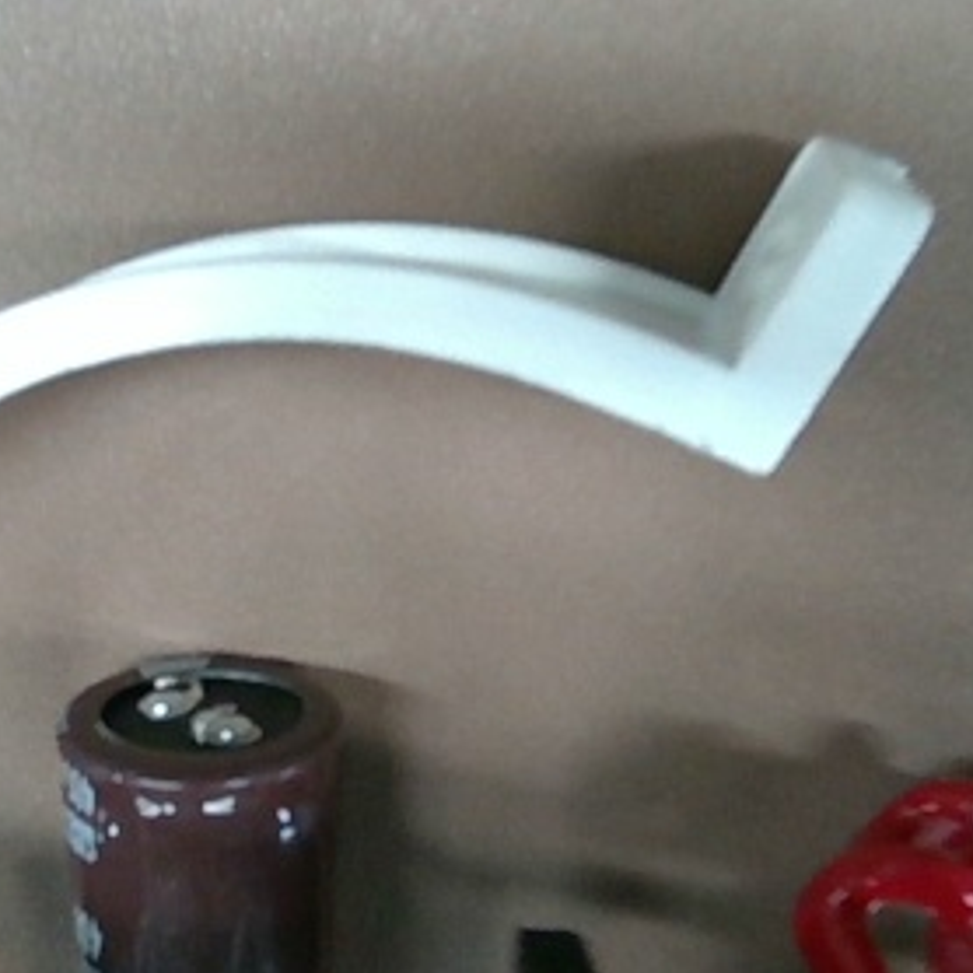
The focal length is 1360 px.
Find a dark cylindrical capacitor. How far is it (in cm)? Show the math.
Pixel: (197, 789)
Edge pixels: (85, 966), (330, 966)
Size in the image = 330 - 85 = 245 px
Real size ≈ 2.6 cm
Distance from the camera = focal length * real size / size in the image = 1360 * 2.6 / 245 = 14.4 cm
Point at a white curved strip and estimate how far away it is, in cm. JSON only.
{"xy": [726, 376], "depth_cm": 11.4}
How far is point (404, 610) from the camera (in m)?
0.152
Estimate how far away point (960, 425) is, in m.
0.135
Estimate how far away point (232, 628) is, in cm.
15.6
